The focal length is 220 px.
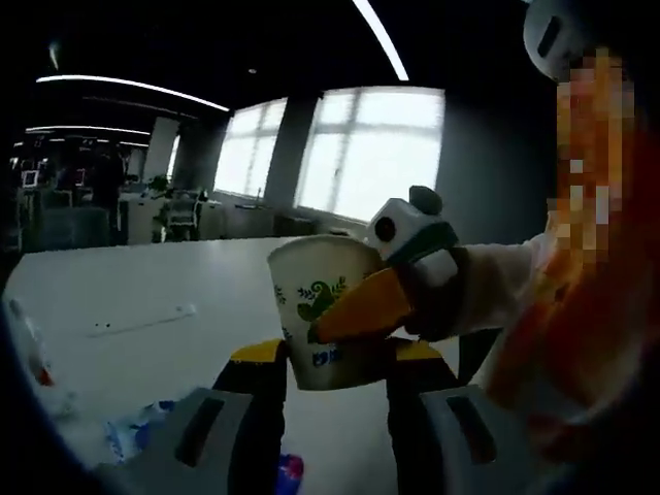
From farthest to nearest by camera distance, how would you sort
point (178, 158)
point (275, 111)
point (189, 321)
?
point (178, 158), point (275, 111), point (189, 321)

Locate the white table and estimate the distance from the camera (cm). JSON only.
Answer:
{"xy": [155, 278], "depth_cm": 48.4}

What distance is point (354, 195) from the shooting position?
251.4 centimetres

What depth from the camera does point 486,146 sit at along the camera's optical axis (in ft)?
5.330

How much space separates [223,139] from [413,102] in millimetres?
3749

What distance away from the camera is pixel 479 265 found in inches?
6.87

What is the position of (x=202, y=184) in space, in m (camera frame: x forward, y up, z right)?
(4.098, 1.369, -2.990)

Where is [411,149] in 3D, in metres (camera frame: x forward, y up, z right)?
(2.127, 1.054, 0.833)

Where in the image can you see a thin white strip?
(145,320)

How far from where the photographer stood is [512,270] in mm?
166

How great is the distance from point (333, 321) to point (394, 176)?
2.399 metres

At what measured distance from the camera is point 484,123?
62.62 inches

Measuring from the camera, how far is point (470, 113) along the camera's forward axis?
5.420ft

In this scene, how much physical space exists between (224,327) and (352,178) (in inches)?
92.76

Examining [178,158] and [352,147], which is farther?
[178,158]

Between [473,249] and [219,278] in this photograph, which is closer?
[473,249]

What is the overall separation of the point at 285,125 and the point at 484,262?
3459 millimetres

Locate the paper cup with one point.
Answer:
(325, 310)

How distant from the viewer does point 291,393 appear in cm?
28.7

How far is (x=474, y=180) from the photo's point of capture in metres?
1.737
